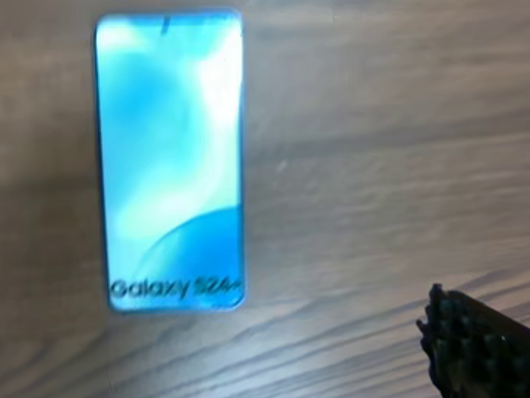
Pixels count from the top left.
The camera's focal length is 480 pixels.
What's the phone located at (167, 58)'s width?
2.9 in

